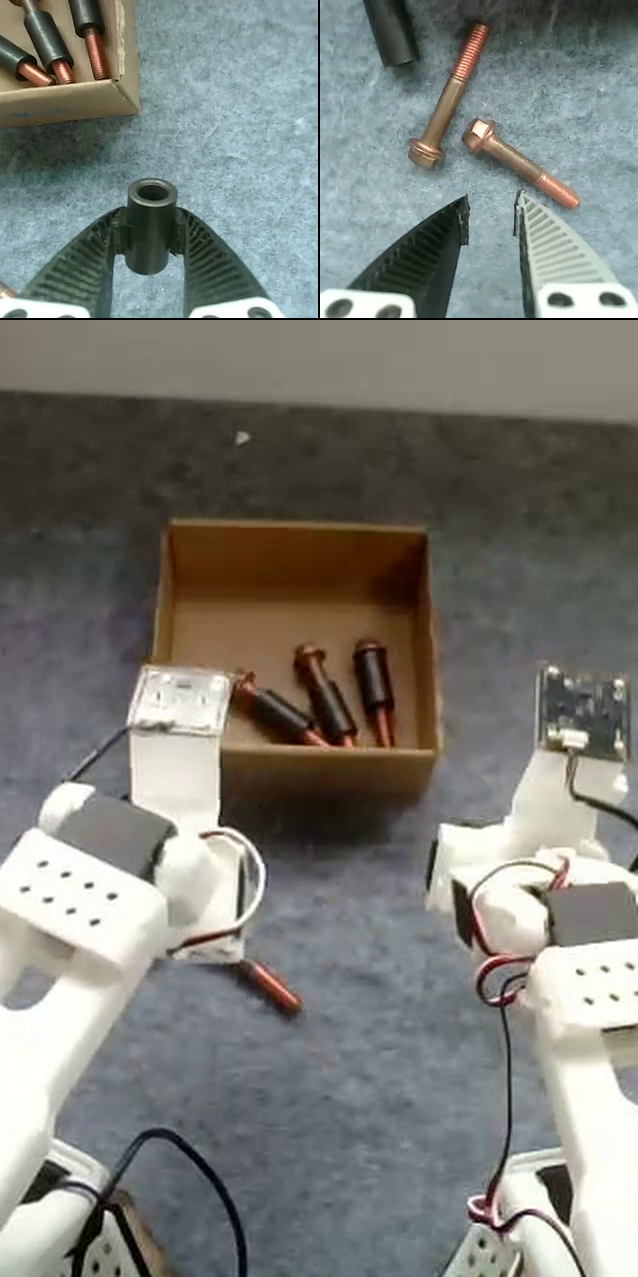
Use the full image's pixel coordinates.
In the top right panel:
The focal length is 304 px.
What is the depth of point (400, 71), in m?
0.15
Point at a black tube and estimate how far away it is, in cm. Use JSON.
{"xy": [391, 31], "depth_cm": 13.4}
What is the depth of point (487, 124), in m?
0.15
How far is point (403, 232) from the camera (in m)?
0.18
